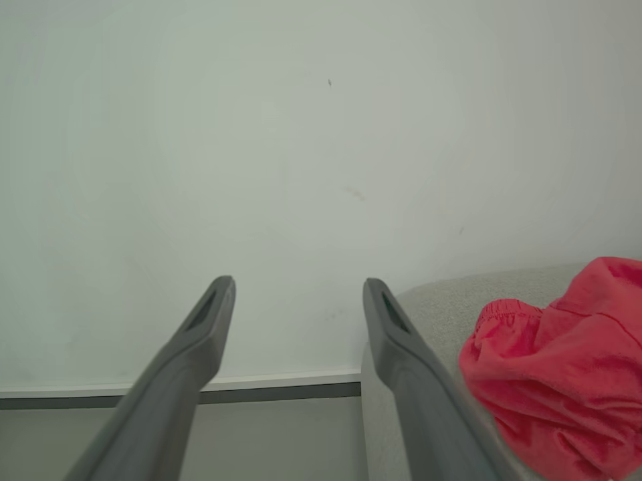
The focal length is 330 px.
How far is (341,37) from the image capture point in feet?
1.49

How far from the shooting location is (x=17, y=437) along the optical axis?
65.5 centimetres

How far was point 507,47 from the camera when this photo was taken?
0.45 m

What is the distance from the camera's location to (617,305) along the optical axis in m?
0.19

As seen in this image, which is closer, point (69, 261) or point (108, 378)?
point (69, 261)

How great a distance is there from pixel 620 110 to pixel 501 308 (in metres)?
0.42

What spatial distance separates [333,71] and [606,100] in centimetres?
38.1

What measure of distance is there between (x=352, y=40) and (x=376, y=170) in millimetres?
175

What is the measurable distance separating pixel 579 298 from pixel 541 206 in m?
0.37

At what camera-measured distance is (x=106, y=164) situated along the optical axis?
20.35 inches

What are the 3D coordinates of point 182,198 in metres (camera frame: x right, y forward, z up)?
(-0.234, 0.535, 0.070)

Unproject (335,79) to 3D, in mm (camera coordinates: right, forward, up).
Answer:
(17, 471, 223)

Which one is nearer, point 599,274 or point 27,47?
point 599,274

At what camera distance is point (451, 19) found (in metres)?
0.44

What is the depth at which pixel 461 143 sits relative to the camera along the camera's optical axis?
49.8 cm

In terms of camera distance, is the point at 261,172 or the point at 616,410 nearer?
the point at 616,410

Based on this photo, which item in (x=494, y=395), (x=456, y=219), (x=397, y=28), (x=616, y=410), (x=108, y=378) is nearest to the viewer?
(x=616, y=410)

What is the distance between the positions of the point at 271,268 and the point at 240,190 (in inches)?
5.81

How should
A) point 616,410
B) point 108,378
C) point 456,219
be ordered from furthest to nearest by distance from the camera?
point 108,378 → point 456,219 → point 616,410

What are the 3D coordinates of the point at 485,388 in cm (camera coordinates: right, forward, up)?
(11.0, 21.5, -10.0)

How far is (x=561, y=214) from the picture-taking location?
1.745 ft

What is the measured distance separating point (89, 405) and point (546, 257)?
1.03 metres

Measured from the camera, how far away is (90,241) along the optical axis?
0.57 meters
